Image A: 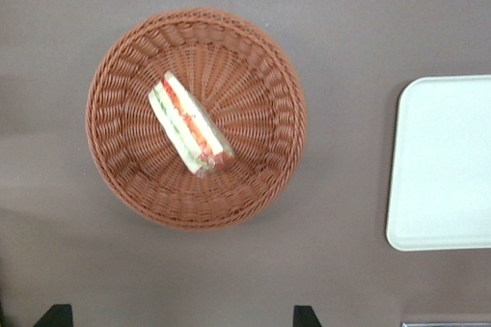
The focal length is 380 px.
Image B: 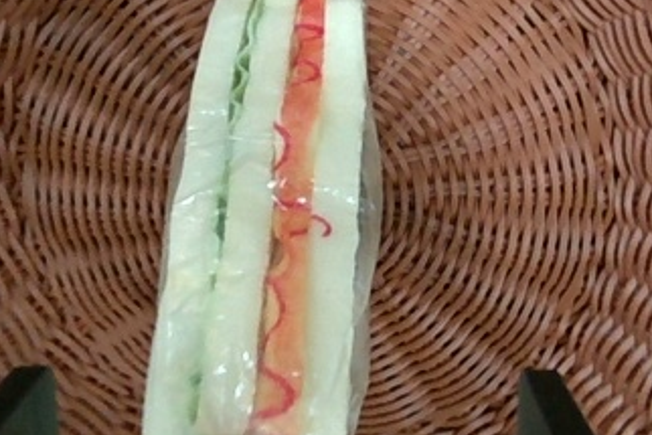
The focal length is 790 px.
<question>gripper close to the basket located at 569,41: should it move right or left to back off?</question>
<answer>left</answer>
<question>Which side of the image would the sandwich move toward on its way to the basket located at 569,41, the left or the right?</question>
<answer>right</answer>
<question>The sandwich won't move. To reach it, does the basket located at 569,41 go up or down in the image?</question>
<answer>down</answer>
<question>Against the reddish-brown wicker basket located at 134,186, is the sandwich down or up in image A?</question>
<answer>up</answer>
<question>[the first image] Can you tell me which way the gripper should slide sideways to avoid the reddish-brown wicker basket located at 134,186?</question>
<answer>right</answer>
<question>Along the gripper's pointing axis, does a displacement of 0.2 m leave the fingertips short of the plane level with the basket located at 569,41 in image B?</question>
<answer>no</answer>
